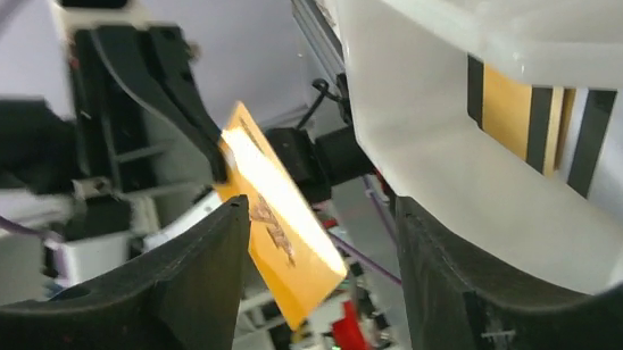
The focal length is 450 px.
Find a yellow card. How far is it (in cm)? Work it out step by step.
Location: (296, 257)
Edges: (225, 128), (321, 303)
Span in pixels = √((321 - 225)² + (303 - 128)²) = 200 px
True span ≈ 8.7 cm
Distance = focal length × true span / span in pixels = 450 × 8.7 / 200 = 19.6 cm
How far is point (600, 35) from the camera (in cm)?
12.5
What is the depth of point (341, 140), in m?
0.52
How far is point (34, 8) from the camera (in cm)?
53.6
